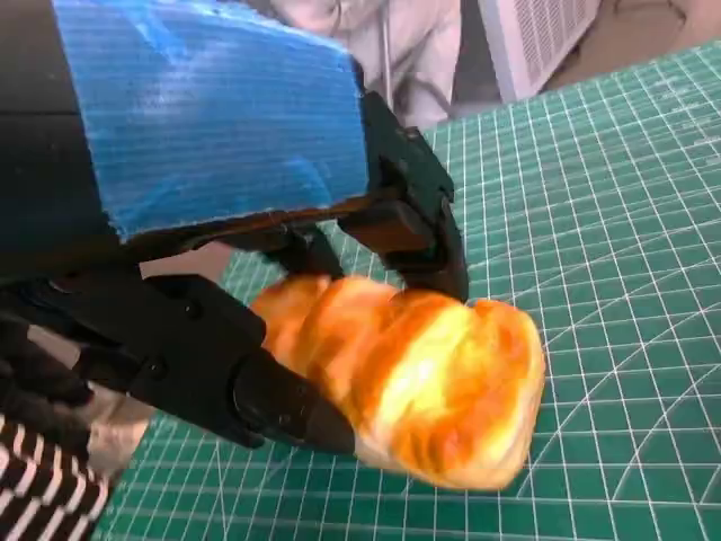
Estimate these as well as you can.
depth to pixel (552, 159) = 0.222 metres
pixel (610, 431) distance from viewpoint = 0.128 metres
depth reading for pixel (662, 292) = 0.150 metres
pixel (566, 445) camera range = 0.130 metres
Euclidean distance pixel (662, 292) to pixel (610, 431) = 0.055 metres
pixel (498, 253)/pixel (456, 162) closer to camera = Pixel (498, 253)
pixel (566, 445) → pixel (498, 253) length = 0.088 metres
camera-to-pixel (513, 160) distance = 0.235 metres
